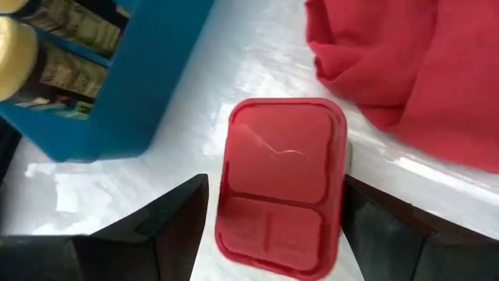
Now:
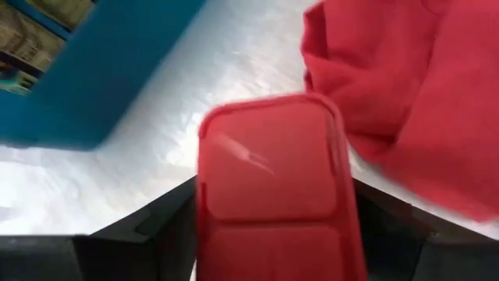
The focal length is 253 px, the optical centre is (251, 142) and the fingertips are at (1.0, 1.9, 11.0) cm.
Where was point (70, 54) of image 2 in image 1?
[112, 79]
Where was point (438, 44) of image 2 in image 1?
[442, 8]
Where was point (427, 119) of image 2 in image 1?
[433, 86]
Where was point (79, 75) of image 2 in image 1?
[121, 94]
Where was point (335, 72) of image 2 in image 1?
[342, 54]
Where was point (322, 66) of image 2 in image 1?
[328, 51]
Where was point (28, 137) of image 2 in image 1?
[92, 153]
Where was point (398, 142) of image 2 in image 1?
[405, 112]
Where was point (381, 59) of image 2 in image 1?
[385, 34]
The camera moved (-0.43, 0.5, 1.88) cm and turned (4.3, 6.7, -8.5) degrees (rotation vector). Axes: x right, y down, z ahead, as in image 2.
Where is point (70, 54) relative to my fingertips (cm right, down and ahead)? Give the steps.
Same point in image 1: (112, 79)
Lens distortion: small
Without the rotation = (112, 79) rotated by (-4.3, -6.7, 8.5) degrees = (84, 72)
Shift in y = 72 − 54 = 18 px
Pixels from centre = 72 − 142 = -70 px
Depth = (focal length × move down − pixels from centre × move ahead) / shift = (253 × 0.5 − (-70) × 1.88) / 18 = (126.5 − (-131.6)) / 18 = 258.1 / 18 = 14.3 cm
Right of the camera = (x − centre x) × depth / focal length = (70 − 251) × 14.3 / 253 = -10.2 cm
Down from the camera = (y − centre y) × depth / focal length = (54 − 142) × 14.3 / 253 = -5.0 cm
From the fingertips = (right, down, depth) − fingertips = (-10.2, -5.0, 14.3) − (1.0, 1.9, 11.0) = (-11.2, -6.9, 3.3) cm
If I closed now, would that point be between the fingertips? no
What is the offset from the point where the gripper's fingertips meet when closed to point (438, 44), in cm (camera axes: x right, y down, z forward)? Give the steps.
Same point in image 1: (442, 8)
Lens distortion: small
Without the rotation = (442, 8) rotated by (-4.3, -6.7, 8.5) degrees = (408, 65)
Shift in x = 408 − 438 = -30 px
Pixels from centre = 408 − 251 = 157 px
Depth = (focal length × move right − pixels from centre × move ahead) / shift = (253 × (-0.43) − 157 × 1.88) / (-30) = (-108.79 − 295.16) / (-30) = -403.95 / (-30) = 13.5 cm
Right of the camera = (x − centre x) × depth / focal length = (438 − 251) × 13.5 / 253 = 10.0 cm
Down from the camera = (y − centre y) × depth / focal length = (44 − 142) × 13.5 / 253 = -5.2 cm
From the fingertips = (right, down, depth) − fingertips = (10.0, -5.2, 13.5) − (1.0, 1.9, 11.0) = (9.0, -7.1, 2.5) cm
If I closed now, would that point be between the fingertips? no
